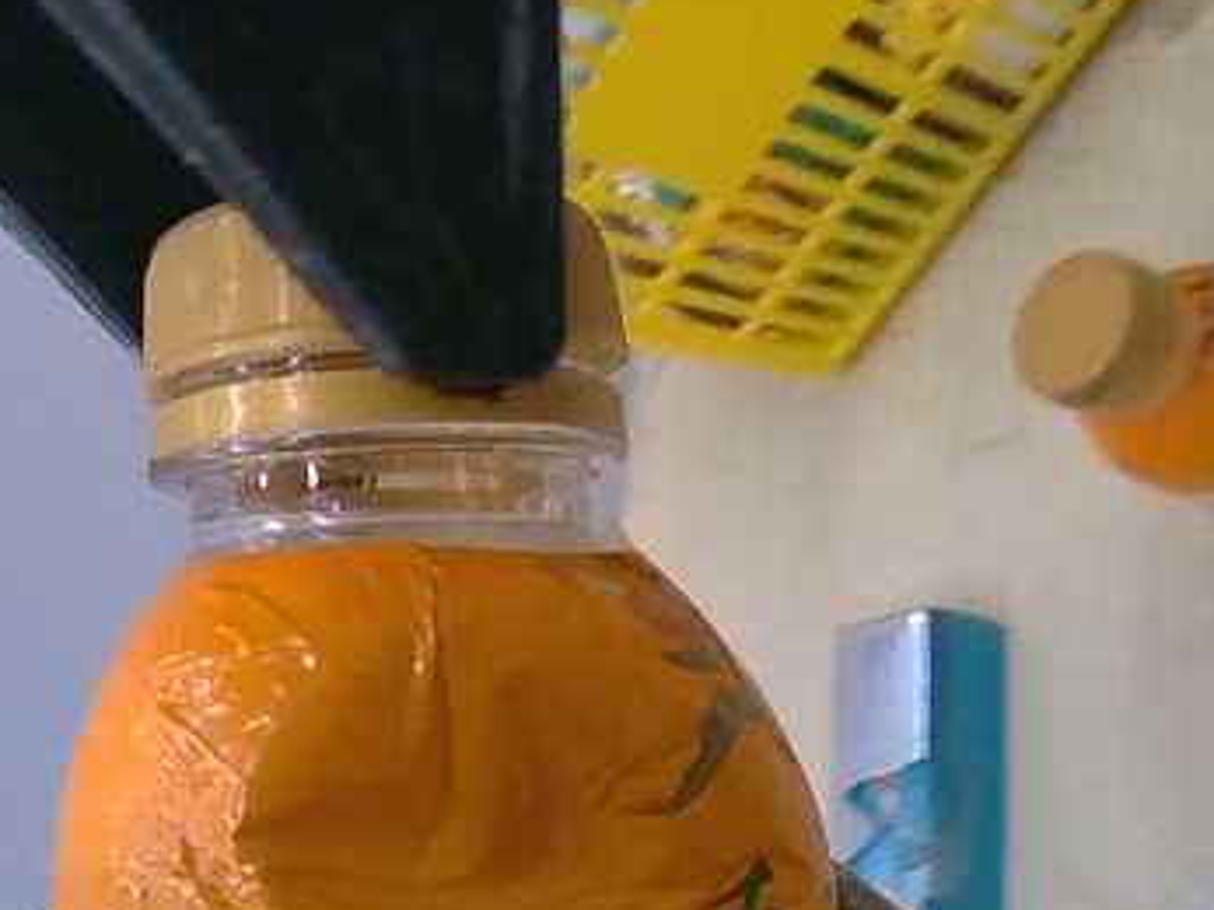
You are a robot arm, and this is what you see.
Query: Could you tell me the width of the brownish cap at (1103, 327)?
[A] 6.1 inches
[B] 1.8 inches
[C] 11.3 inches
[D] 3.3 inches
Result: [B]
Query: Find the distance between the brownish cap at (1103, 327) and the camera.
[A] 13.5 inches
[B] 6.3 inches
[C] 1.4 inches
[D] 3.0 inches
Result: [A]
